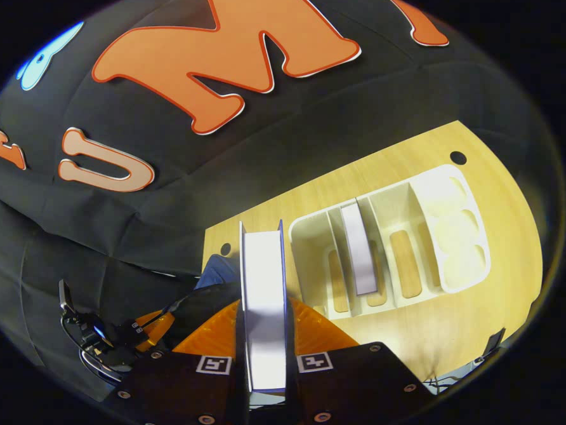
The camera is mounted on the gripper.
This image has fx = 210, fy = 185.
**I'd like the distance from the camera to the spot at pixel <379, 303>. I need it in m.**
0.403 m

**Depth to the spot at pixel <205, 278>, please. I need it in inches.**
22.5 in

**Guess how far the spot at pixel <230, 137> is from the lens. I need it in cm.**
40.5 cm

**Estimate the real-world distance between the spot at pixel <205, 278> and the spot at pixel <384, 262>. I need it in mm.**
514 mm

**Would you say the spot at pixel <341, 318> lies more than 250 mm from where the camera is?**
yes

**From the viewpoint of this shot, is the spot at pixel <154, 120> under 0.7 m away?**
yes

